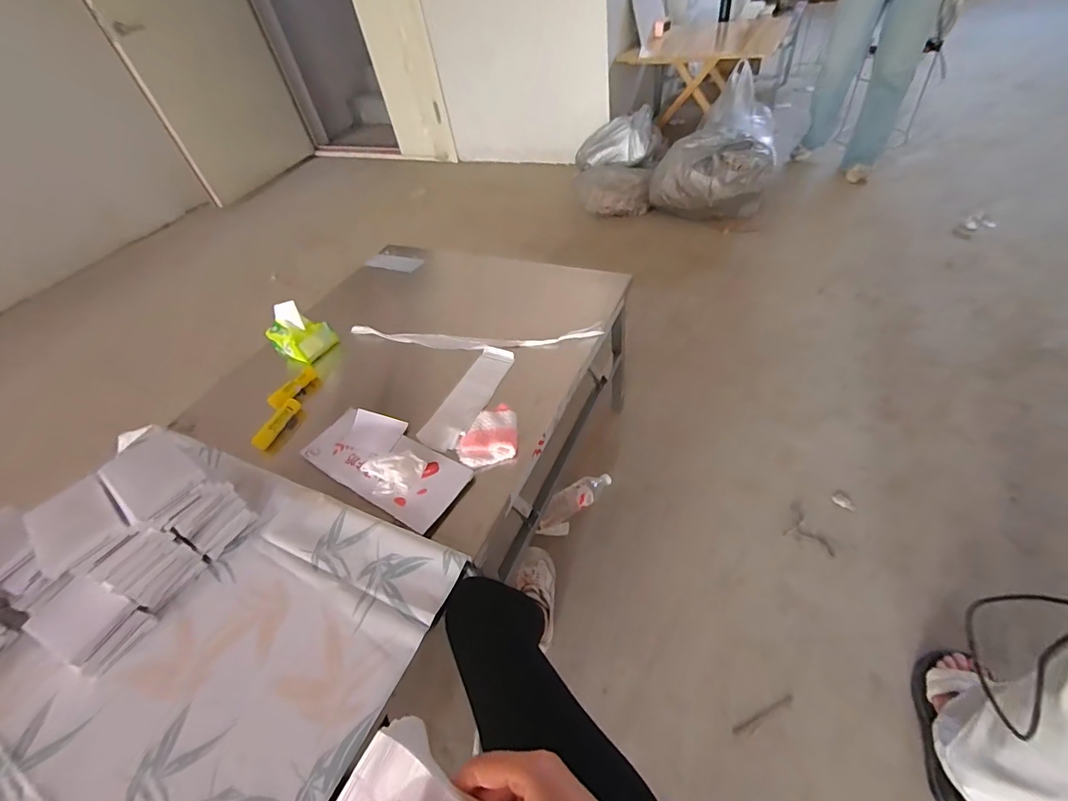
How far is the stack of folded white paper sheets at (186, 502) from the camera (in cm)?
67.0
